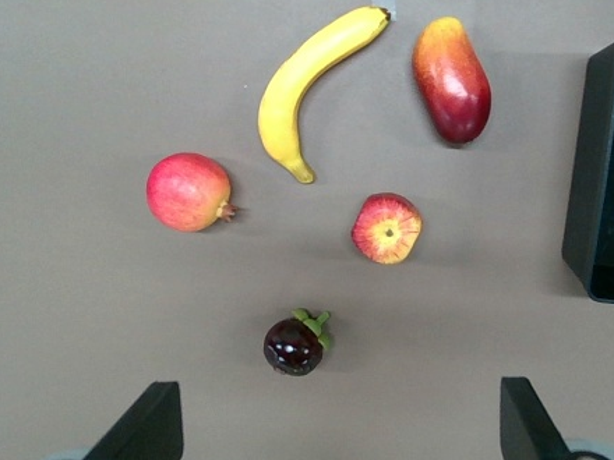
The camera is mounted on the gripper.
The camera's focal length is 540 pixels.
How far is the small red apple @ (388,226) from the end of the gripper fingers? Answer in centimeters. 35.1
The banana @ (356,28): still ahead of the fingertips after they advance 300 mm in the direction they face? yes
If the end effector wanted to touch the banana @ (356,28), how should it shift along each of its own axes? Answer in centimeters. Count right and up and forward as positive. [-1.1, 18.2, 36.6]
